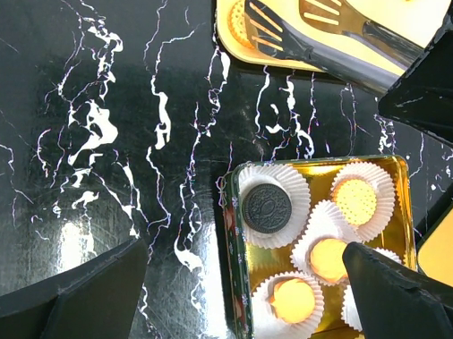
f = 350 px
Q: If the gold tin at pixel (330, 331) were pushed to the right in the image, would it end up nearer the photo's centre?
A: No
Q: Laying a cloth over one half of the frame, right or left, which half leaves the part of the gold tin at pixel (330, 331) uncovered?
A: Left
